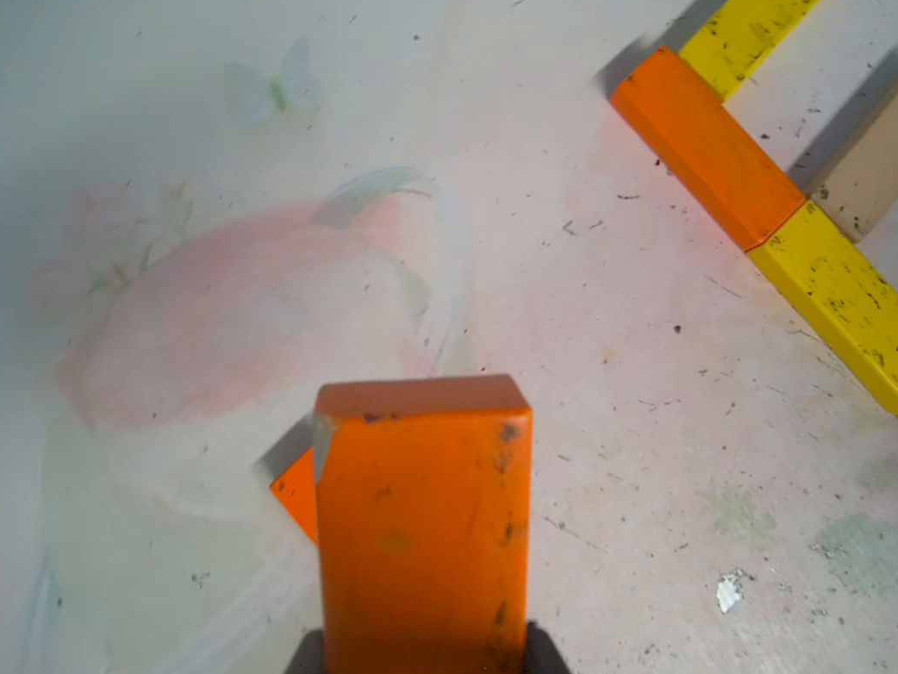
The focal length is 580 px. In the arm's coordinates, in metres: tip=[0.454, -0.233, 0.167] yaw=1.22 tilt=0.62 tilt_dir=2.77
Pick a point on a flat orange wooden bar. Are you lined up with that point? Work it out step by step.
Flat orange wooden bar: pixel (424, 517)
Where the gripper would land if lowered straight down: (427, 634)
Error right in the image: about -0.001 m
Error up in the image: about 0.021 m
Image right, in the arm's axes = (cos(yaw), sin(yaw)) = (cos(1.22), sin(1.22)) = (0.344, 0.939)
Image up, in the arm's axes = (-sin(yaw), cos(yaw)) = (-0.939, 0.344)
Move = error right * image right + error up * image up = -0.001 * (0.344, 0.939) + 0.021 * (-0.939, 0.344) = (-0.020, 0.006) m
New position = tip + move = (0.454, -0.233) + (-0.020, 0.006) = (0.434, -0.227) m
Distance to move = sqrt((-0.020)^2 + 0.006^2) = 0.021 m
Lined up (within 0.02 m)? 0.021 >= 0.02, so no
